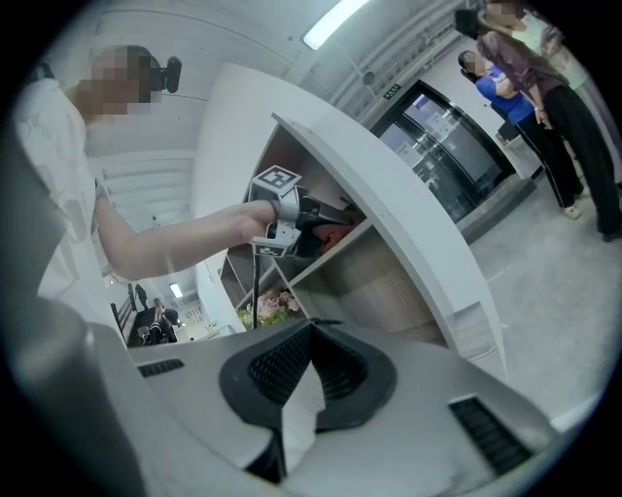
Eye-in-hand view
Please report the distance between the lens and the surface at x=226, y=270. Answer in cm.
about 75.5 cm
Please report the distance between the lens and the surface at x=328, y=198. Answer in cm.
about 38.2 cm
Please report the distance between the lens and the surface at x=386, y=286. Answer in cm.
about 33.6 cm
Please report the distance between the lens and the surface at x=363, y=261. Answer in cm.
about 36.1 cm
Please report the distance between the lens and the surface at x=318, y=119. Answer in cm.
about 33.3 cm
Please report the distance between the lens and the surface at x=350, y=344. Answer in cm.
about 6.9 cm
